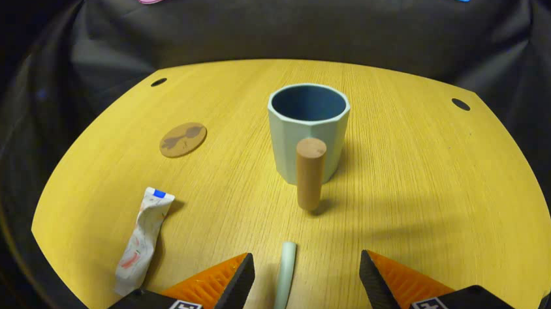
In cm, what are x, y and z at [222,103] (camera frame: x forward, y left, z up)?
(40.6, 10.8, 11.7)

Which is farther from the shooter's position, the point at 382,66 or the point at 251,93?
the point at 382,66

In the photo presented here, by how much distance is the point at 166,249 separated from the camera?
0.652 ft

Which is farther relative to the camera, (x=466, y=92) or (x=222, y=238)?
(x=466, y=92)

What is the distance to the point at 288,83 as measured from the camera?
45.1 centimetres

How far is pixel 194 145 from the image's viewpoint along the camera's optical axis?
314 millimetres

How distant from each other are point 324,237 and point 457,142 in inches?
12.67

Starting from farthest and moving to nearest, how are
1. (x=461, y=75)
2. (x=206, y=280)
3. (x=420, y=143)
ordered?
(x=461, y=75) > (x=420, y=143) > (x=206, y=280)

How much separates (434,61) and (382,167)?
49.6 centimetres

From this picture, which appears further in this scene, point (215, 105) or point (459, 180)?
point (215, 105)

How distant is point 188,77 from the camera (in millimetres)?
552

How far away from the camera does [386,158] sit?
0.879ft

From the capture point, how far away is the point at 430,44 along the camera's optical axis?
0.392 metres

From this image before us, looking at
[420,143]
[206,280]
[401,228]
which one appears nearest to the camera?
[206,280]

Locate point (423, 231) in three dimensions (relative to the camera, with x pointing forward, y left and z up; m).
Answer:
(0.181, -0.167, -0.099)

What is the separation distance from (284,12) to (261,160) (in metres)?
0.472

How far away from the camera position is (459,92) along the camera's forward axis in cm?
43.1

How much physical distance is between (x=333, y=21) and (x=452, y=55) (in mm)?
373

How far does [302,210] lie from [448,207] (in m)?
0.195

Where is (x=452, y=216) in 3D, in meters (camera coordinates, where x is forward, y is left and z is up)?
(0.184, -0.220, -0.087)

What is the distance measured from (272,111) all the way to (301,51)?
46.9cm

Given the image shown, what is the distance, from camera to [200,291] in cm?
8.7

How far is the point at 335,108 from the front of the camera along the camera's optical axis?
219 mm
